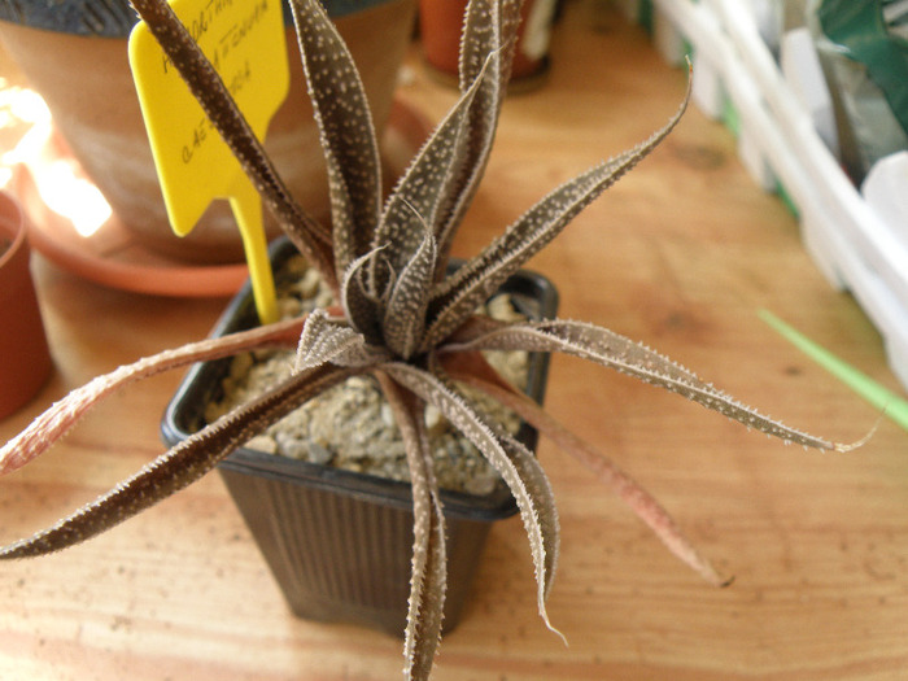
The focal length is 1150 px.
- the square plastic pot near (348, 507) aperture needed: 2.8 inches
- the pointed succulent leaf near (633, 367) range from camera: 7.7 inches
